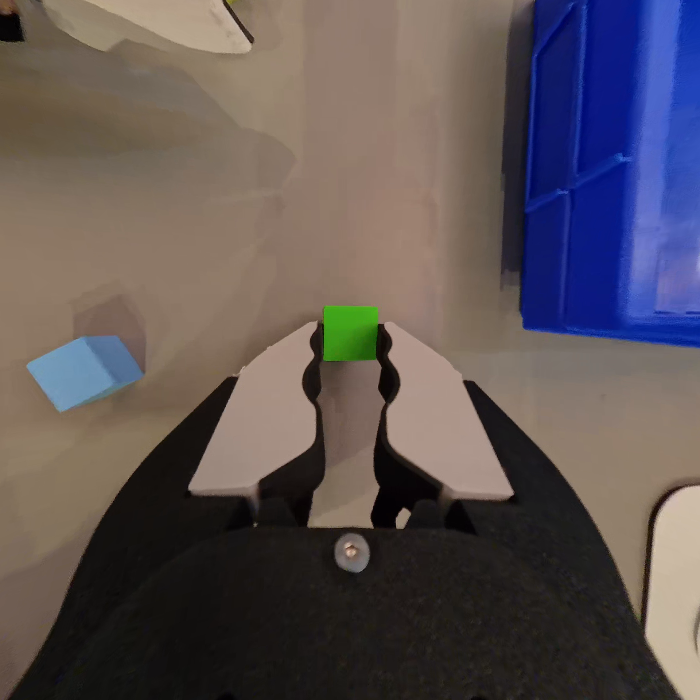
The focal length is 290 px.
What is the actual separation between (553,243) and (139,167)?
0.21 meters

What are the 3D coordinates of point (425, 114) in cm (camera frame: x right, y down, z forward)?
(4.3, -13.5, 16.8)

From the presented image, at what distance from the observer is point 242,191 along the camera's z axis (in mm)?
157

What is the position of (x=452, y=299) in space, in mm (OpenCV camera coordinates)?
(63, -31, 180)

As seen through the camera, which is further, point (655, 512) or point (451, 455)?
point (655, 512)

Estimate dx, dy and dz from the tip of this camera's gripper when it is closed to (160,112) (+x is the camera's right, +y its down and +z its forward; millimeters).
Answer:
(-96, -109, 5)

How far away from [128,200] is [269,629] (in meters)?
0.19

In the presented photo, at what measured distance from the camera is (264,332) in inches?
6.48

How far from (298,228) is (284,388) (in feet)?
0.36

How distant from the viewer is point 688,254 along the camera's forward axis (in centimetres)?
17.2

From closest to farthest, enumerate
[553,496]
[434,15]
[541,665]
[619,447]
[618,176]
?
1. [541,665]
2. [553,496]
3. [618,176]
4. [434,15]
5. [619,447]

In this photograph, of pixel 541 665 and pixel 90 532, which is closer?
pixel 541 665

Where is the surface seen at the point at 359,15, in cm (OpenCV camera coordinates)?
(0.5, -18.0, 15.8)

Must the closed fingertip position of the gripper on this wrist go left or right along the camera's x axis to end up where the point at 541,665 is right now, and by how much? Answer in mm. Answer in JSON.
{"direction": "right", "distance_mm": 25}

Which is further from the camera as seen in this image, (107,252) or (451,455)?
(107,252)

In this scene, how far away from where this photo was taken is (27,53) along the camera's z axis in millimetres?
138

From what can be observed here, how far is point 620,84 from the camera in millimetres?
108

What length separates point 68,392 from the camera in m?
0.13

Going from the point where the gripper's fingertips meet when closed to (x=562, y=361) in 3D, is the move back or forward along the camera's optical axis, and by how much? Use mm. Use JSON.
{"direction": "forward", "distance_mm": 51}

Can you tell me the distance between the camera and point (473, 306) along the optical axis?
0.18 meters

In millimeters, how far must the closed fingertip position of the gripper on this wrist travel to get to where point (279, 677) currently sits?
118

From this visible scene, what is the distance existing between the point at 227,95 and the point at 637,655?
0.762ft

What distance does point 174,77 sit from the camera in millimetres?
148

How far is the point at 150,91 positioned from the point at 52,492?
0.21 m

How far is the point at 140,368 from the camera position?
0.16 meters

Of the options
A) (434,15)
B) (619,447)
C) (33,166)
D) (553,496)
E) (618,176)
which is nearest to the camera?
(553,496)

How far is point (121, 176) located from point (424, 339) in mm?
182
